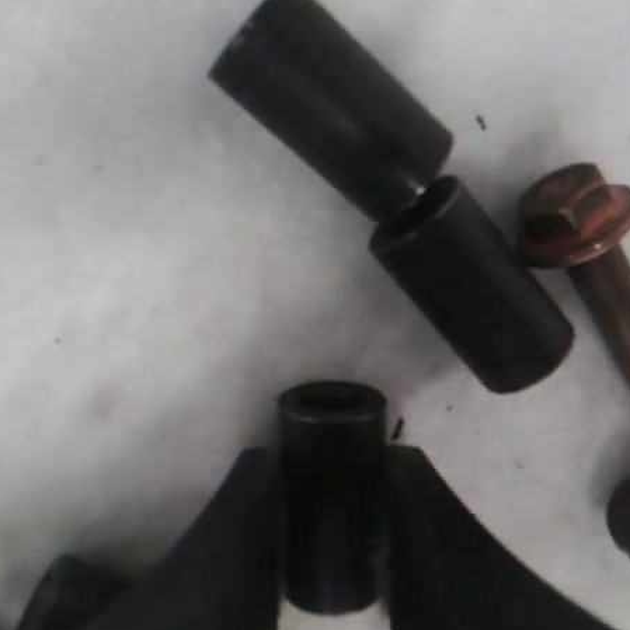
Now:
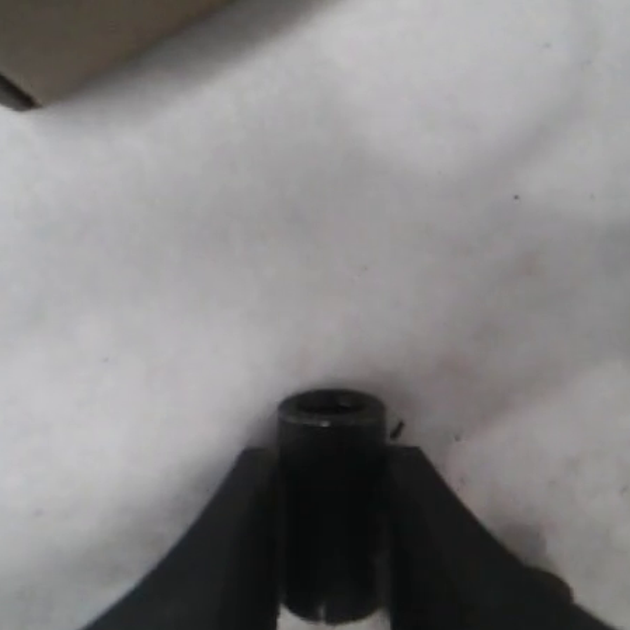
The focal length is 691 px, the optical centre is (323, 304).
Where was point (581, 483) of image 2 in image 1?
hidden
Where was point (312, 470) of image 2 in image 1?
moved
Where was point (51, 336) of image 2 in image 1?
out of view
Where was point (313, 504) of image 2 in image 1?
moved
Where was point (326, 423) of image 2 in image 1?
moved
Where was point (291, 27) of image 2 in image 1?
out of view
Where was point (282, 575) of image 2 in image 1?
on the gripper
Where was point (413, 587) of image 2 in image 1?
on the gripper
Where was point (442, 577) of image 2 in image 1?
on the gripper
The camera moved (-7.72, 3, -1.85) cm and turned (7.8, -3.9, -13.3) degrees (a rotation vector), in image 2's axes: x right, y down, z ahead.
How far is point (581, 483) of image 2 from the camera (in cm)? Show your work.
Match in image 1: hidden, so can't triangulate
Depth ≈ 14.2 cm
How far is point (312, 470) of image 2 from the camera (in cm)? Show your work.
Match in image 1: it moved, so can't triangulate
Depth ≈ 10.5 cm
